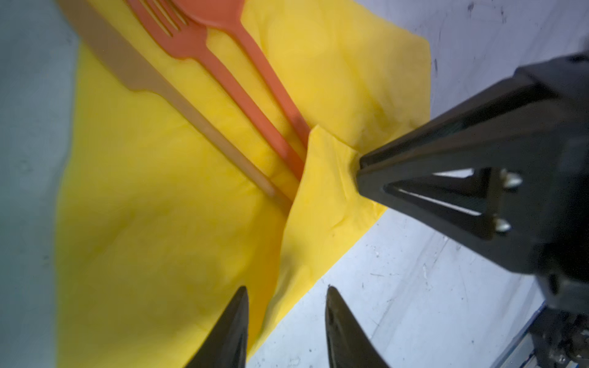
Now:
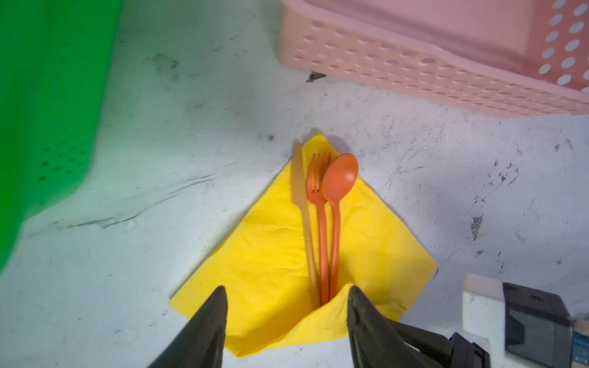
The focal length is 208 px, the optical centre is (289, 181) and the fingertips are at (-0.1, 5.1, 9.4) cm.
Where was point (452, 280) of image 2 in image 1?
[458, 64]
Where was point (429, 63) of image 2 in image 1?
out of view
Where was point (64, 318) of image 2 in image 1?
out of view
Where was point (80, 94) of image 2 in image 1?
out of view
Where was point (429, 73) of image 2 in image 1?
out of view
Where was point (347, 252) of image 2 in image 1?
[300, 103]
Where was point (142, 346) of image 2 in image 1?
out of view
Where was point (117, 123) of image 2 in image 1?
out of view
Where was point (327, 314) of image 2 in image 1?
[319, 199]
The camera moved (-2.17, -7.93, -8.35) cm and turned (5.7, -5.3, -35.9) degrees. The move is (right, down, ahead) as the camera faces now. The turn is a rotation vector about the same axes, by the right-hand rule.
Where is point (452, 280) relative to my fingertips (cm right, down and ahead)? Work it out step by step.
Same point in image 1: (458, 64)
Lens distortion: small, but non-square pixels can throw off triangulation
Depth by eye ≈ 24.6 cm
Right of the camera ≈ 19.5 cm
Down from the camera ≈ 11.1 cm
From the fingertips = (right, down, depth) - fingertips = (19.5, 11.1, 24.6) - (-0.1, 5.1, 9.4) = (19.6, 6.0, 15.2) cm
If I closed now, would that point be between the fingertips? no
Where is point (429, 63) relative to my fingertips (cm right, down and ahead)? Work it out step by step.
Same point in image 1: out of view, so can't triangulate
Depth by eye ≈ 13.1 cm
Right of the camera ≈ 8.9 cm
Down from the camera ≈ -7.0 cm
From the fingertips = (right, down, depth) - fingertips = (8.9, -7.0, 13.1) - (-0.1, 5.1, 9.4) = (9.0, -12.1, 3.7) cm
If I closed now, would that point be between the fingertips? no
